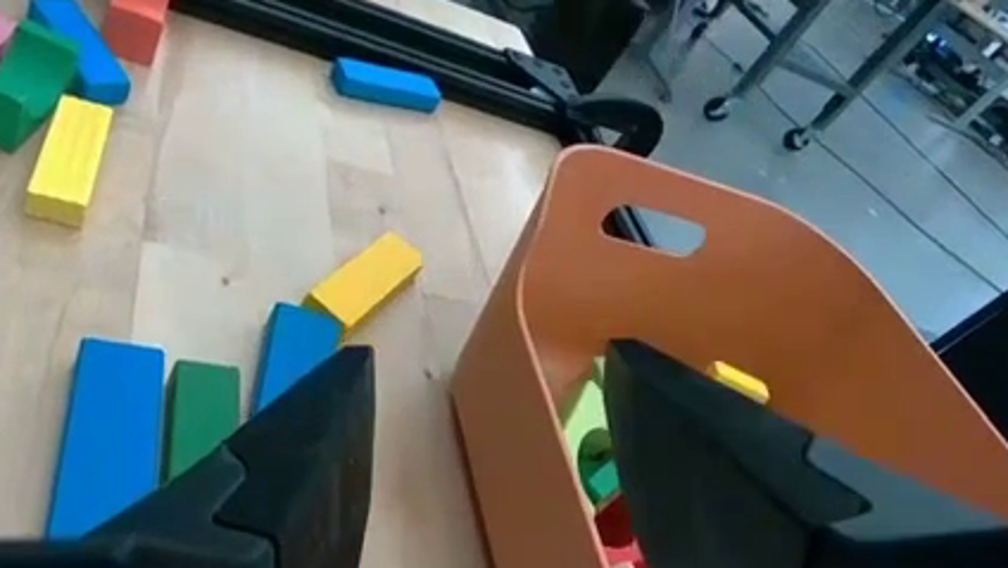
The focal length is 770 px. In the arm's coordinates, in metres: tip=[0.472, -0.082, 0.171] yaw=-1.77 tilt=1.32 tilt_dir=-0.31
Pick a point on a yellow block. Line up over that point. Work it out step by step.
Yellow block: at (60, 186)
Spot straight below the gripper: below the picture
Gap right in the picture ~ -0.102 m
Gap up in the picture ~ 0.187 m
Picture right, in the arm's axes = (cos(yaw), sin(yaw)) = (cos(-1.77), sin(-1.77)) = (-0.198, -0.980)
Picture up, in the arm's axes = (-sin(yaw), cos(yaw)) = (0.980, -0.198)
Move = gap right * picture right + gap up * picture up = -0.102 * (-0.198, -0.980) + 0.187 * (0.980, -0.198) = (0.203, 0.063) m
Target = tip + move = (0.472, -0.082) + (0.203, 0.063) = (0.675, -0.019) m
Length of the move = sqrt(0.203**2 + 0.063**2) = 0.213 m
Lined up before moving (within 0.02 m)? 0.213 >= 0.02, so no
